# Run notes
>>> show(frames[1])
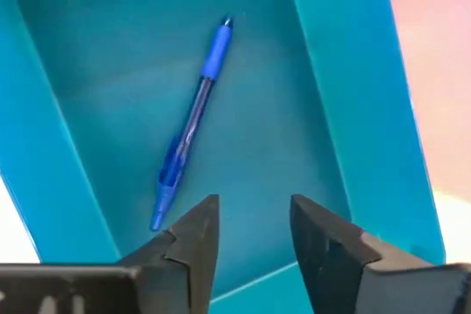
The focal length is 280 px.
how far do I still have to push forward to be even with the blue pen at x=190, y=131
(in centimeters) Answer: Estimated 8.2 cm.
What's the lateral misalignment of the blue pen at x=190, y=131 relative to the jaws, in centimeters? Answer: 3.8 cm left or so.
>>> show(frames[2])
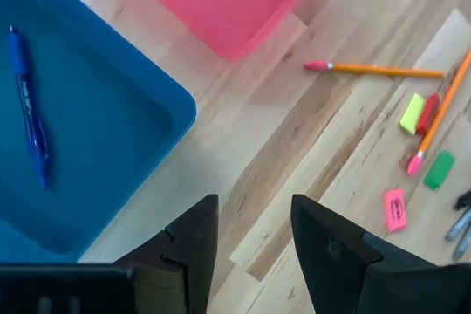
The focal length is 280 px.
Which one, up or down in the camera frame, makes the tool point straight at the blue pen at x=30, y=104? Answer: That's a move up.
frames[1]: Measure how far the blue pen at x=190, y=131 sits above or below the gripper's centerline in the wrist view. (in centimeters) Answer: Target offset 1.0 cm up.
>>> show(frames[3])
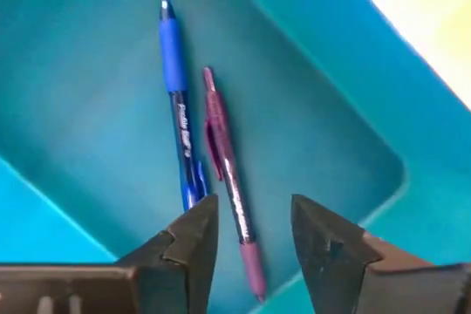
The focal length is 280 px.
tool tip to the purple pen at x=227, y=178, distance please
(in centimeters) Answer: About 5.3 cm.
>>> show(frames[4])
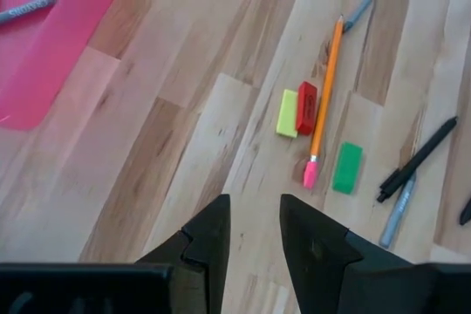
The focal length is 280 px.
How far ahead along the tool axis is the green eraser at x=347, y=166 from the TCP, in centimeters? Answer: About 16.5 cm.
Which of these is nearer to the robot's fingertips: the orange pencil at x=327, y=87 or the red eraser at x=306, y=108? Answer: The closer one is the red eraser.
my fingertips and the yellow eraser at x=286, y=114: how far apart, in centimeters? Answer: 18.7 cm in a straight line.
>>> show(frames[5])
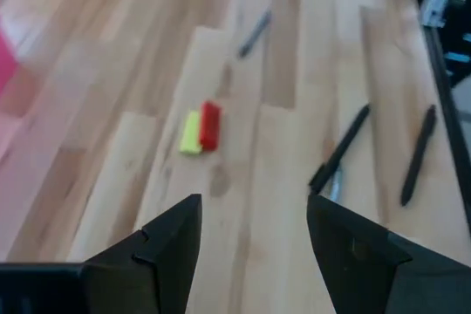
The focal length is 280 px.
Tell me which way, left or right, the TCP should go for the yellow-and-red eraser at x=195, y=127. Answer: Left, I think.
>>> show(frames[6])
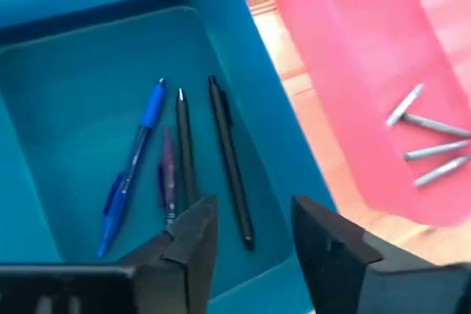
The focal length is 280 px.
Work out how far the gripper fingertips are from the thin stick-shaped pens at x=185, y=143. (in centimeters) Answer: The gap is 13.2 cm.
